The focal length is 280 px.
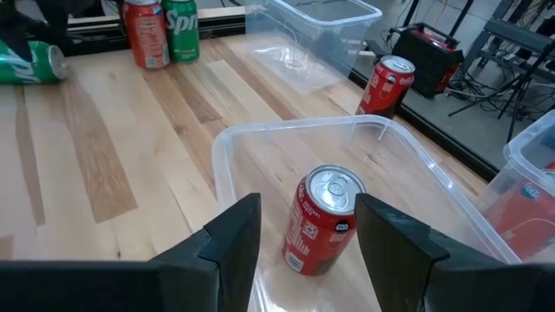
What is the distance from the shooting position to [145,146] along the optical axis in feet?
1.341

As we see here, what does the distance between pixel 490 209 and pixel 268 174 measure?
28.1cm

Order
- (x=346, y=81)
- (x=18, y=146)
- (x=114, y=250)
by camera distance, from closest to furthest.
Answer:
(x=114, y=250), (x=18, y=146), (x=346, y=81)

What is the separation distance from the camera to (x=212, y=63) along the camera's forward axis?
1.977ft

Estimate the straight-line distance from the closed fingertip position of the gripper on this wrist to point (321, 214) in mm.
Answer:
122

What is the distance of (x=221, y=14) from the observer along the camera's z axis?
30.31 inches

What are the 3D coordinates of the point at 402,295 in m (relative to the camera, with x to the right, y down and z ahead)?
(0.031, 0.035, 0.071)

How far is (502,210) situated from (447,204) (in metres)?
0.147

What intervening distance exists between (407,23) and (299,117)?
11.029 ft

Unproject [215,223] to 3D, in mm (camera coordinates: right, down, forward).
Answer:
(-18, 18, 77)

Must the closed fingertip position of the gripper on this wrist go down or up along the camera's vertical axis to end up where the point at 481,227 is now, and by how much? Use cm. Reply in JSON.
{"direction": "down", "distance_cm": 3.4}

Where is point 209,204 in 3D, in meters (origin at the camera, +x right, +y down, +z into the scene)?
(-0.091, 0.061, 0.355)

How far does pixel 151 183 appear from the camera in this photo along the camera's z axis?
1.199 feet

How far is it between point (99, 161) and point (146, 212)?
0.369ft

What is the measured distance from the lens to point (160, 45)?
1.724 ft

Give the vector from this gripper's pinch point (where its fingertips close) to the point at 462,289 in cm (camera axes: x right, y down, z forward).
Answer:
(2.3, 0.6, -5.8)

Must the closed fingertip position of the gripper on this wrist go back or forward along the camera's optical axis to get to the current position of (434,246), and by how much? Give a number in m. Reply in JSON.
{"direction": "back", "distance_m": 0.045}

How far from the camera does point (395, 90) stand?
0.444 metres

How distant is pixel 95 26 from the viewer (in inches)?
23.66

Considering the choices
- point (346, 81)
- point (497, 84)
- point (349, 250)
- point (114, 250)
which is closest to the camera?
point (114, 250)

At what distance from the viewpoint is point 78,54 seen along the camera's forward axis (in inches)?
21.65

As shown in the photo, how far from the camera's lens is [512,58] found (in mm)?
2502

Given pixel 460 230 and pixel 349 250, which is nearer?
pixel 460 230

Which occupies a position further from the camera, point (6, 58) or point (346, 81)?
point (346, 81)

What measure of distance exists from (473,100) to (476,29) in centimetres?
84.8

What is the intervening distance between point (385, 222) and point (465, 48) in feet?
11.280
